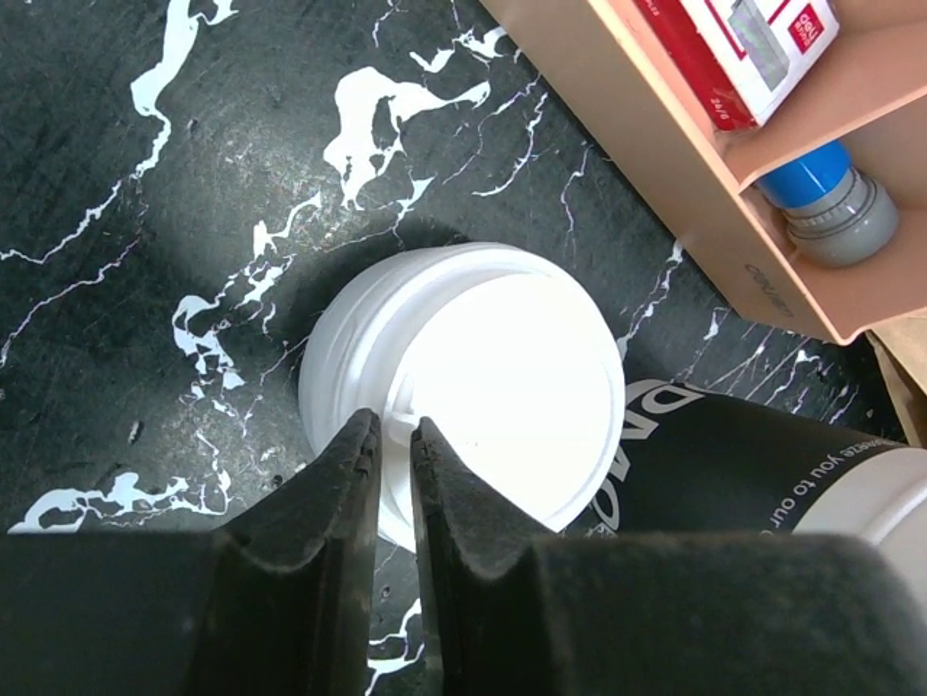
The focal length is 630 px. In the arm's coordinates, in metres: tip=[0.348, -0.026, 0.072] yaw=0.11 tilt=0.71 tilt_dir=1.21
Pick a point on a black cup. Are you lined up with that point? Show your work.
Black cup: at (756, 456)
Spot straight below the gripper: (331, 368)
Offset right in the image ≈ 0.106 m
Offset up in the image ≈ -0.019 m
Image right, in the arm's axes = (cos(yaw), sin(yaw)) = (cos(0.11), sin(0.11)) = (0.994, 0.110)
Image up, in the arm's axes = (-sin(yaw), cos(yaw)) = (-0.110, 0.994)
Move = offset right · image right + offset up · image up = 0.106 · (0.994, 0.110) + (-0.019) · (-0.110, 0.994) = (0.107, -0.007) m
Goal = tip + move = (0.348, -0.026) + (0.107, -0.007) = (0.455, -0.033) m
Length of the move = √(0.107² + (-0.007)²) = 0.107 m
Lined up (within 0.02 m)? 0.107 ≥ 0.02, so no
